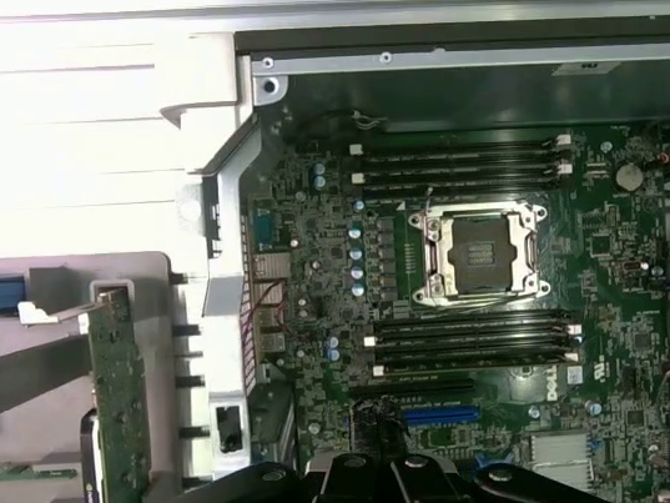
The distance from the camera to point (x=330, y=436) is 14 inches.
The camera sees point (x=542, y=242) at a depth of 14 inches.
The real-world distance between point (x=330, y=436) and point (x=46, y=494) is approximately 9 inches.
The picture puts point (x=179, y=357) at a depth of 15 inches.
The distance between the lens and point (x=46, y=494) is 14 inches.
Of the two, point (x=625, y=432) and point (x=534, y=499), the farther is point (x=625, y=432).
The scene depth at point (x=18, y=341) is 15 inches.
